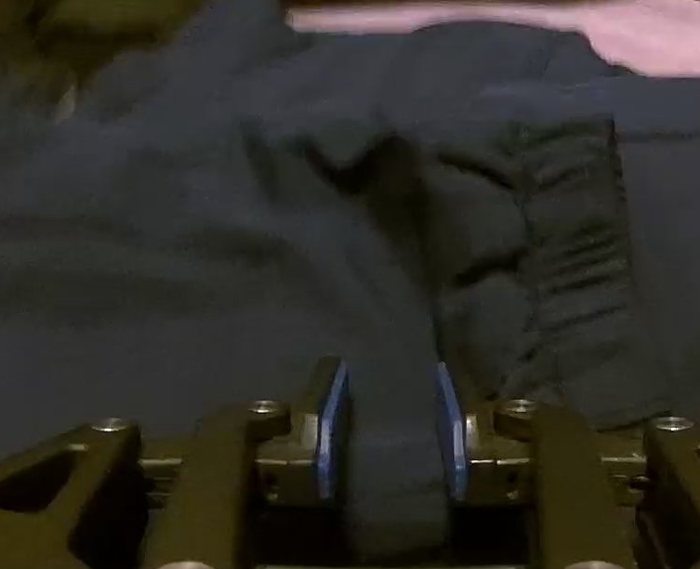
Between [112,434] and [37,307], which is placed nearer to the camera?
[112,434]

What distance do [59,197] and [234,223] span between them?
72 millimetres

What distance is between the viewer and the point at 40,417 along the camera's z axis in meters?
0.16

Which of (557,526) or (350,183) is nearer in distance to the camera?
(557,526)

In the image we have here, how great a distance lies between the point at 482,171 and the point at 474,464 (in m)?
0.09

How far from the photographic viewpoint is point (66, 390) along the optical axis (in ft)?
0.53

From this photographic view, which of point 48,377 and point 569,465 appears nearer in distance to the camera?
point 569,465

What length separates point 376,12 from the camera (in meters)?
0.38

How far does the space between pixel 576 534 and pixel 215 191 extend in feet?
0.51

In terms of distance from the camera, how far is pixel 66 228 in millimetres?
210

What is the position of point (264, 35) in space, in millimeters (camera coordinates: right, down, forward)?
(-44, -123, 329)

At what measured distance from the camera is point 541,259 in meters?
0.16

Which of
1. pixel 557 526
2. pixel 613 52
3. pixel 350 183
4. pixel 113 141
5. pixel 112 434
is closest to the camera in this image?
pixel 557 526

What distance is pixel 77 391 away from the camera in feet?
0.53

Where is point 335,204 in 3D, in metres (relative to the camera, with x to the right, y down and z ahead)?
(-0.004, -0.022, 0.188)

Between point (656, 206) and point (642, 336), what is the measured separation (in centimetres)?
4.7

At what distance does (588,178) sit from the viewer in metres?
0.16

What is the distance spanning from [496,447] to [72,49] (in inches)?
13.69

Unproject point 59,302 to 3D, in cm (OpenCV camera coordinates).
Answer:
(-8.6, 0.7, 19.4)

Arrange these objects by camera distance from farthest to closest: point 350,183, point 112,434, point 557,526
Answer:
1. point 350,183
2. point 112,434
3. point 557,526

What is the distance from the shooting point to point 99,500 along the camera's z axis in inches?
2.98

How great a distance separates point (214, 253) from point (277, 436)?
9.6 cm

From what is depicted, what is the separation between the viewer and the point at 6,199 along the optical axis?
0.721ft
